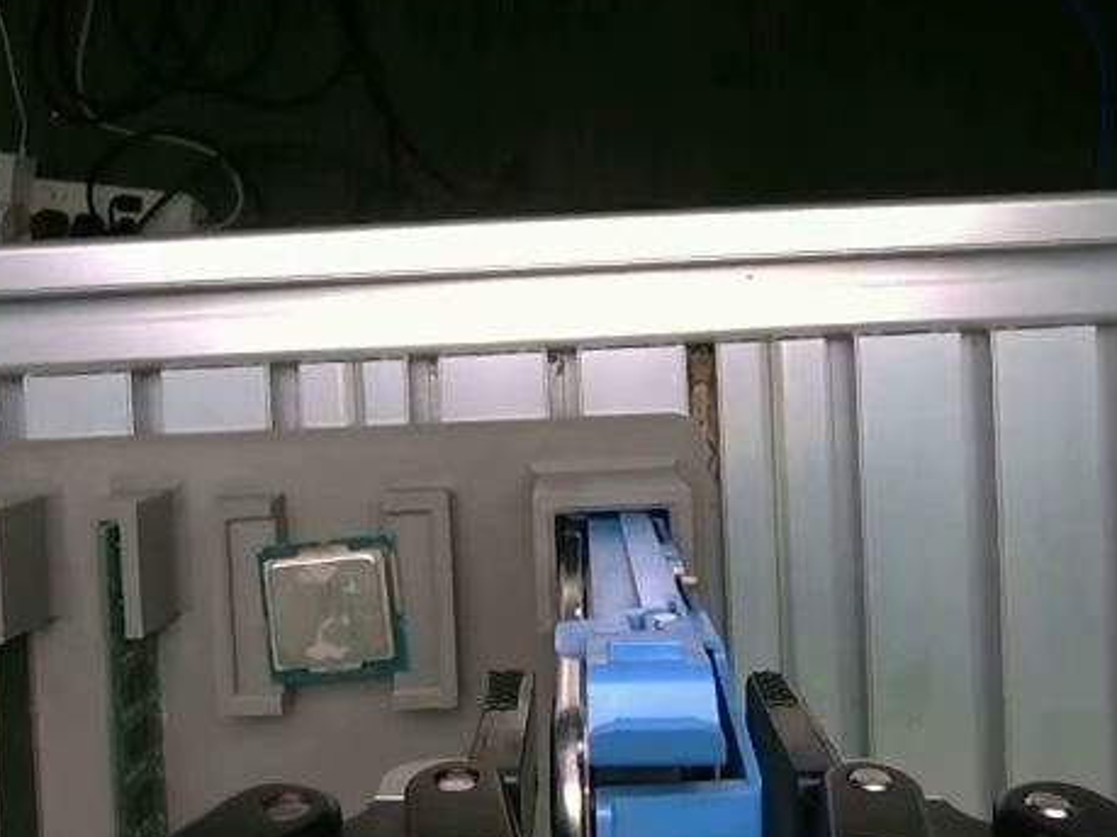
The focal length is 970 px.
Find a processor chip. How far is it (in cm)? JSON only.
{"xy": [329, 611], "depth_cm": 25.6}
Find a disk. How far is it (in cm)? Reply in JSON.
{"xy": [653, 736], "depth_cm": 11.8}
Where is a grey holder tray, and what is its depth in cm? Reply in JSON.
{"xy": [473, 458], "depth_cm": 26.8}
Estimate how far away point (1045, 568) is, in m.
0.28
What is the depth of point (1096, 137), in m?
1.12
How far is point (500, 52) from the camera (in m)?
1.11
